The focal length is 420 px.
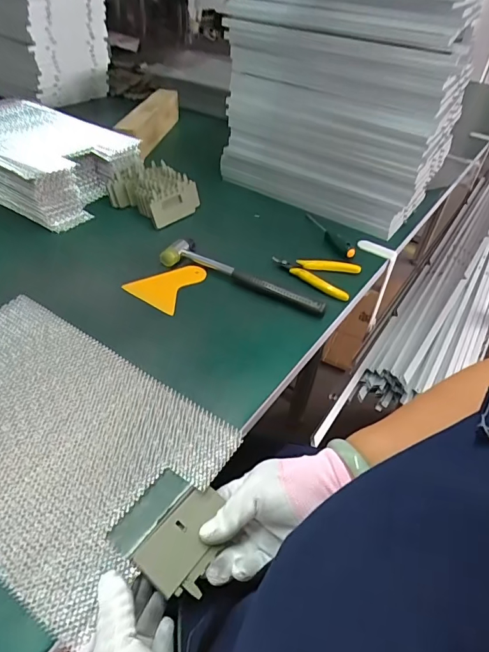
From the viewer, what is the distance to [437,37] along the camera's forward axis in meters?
0.540

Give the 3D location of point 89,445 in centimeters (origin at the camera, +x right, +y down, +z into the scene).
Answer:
(-14.1, 10.9, 38.4)

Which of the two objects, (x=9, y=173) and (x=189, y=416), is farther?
(x=9, y=173)

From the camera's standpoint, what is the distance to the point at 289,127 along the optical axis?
0.674m

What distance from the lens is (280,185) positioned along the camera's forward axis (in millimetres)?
737

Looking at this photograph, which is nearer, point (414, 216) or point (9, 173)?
point (9, 173)

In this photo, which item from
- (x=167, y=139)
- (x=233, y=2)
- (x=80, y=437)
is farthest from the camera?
(x=167, y=139)

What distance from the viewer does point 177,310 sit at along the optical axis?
0.534 m

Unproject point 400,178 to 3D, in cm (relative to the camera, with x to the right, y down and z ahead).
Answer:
(23.0, -21.7, 62.2)

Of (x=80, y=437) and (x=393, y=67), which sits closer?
(x=80, y=437)

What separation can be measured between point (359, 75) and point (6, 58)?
103.8 cm

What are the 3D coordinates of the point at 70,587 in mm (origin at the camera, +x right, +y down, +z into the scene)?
(-127, 191, 307)

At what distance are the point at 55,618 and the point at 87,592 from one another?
0.078 ft

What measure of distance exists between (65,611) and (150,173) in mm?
611

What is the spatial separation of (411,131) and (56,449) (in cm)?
58.8

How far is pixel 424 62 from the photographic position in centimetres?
54.7

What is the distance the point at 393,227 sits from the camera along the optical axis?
2.202 ft

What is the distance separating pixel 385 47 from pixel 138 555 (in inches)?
24.87

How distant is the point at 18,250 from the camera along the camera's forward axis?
643mm

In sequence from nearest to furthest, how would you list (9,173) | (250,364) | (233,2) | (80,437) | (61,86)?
(80,437) < (250,364) < (9,173) < (233,2) < (61,86)

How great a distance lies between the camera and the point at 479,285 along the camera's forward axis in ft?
2.712

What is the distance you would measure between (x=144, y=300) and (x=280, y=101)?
0.409 metres

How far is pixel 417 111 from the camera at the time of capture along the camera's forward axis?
57.9 cm
